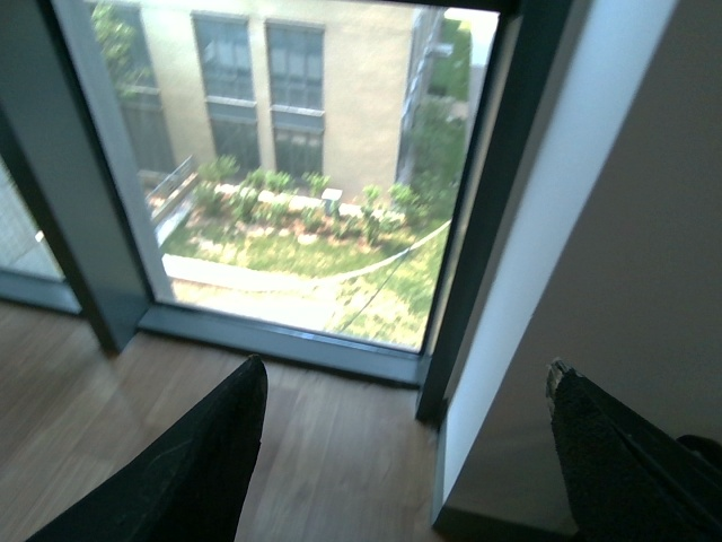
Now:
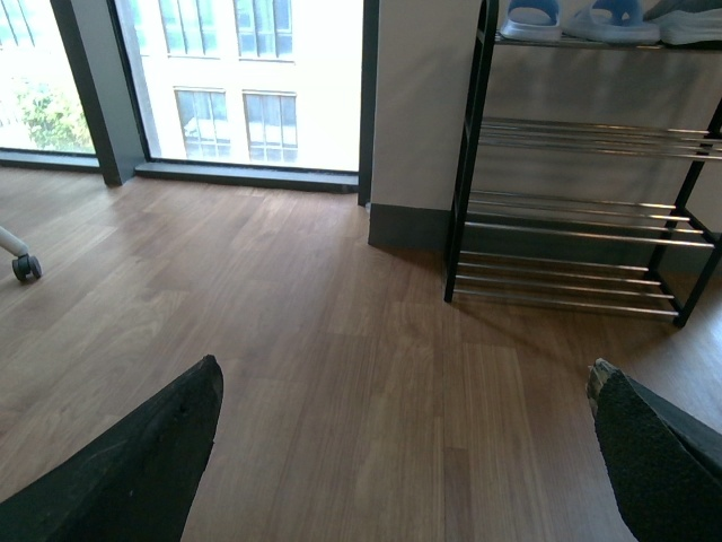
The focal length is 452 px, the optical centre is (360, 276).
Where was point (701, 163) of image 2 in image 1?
out of view
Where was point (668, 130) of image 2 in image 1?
out of view
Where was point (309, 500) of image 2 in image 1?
out of view
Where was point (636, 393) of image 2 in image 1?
on the gripper
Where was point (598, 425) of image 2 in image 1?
on the gripper
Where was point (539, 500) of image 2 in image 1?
out of view
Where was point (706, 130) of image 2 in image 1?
out of view
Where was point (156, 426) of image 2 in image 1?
on the gripper
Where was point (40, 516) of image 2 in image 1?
on the gripper
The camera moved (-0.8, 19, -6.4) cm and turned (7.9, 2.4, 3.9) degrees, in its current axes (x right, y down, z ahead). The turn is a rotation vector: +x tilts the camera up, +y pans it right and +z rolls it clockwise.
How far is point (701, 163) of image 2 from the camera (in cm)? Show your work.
In image 1: out of view, so can't triangulate
Estimated depth ≈ 100.7 cm
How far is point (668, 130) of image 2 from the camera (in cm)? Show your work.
In image 1: out of view, so can't triangulate
Estimated depth ≈ 94.2 cm
